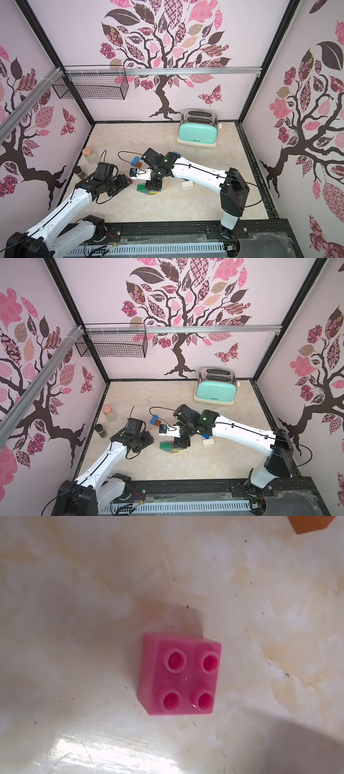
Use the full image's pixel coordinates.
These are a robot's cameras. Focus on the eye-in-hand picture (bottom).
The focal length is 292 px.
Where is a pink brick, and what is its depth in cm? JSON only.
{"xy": [180, 673], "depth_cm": 12.3}
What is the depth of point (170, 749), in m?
0.152
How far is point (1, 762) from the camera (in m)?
0.121
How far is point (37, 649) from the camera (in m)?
0.118
